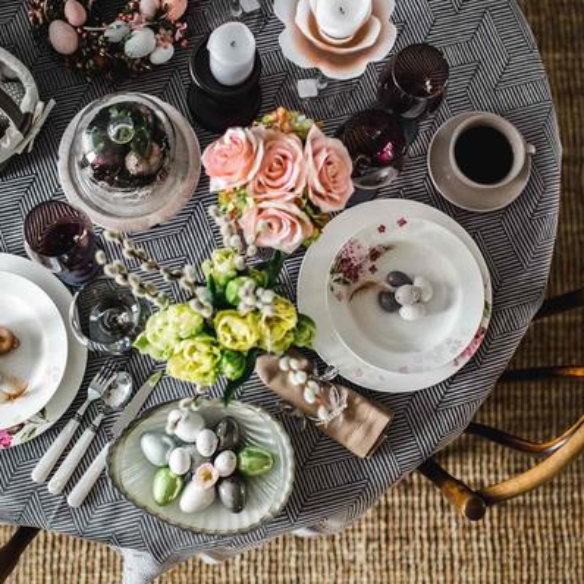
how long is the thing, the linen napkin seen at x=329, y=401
That's around 0.20 meters.
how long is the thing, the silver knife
That's around 0.22 meters.
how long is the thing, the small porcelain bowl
That's around 0.25 meters.
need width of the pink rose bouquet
Roughly 0.18 meters.
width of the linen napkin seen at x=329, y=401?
0.06 meters, roughly.
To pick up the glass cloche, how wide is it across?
Best guess: 0.18 meters.
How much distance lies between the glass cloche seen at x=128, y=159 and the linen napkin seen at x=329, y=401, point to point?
About 0.43 meters apart.
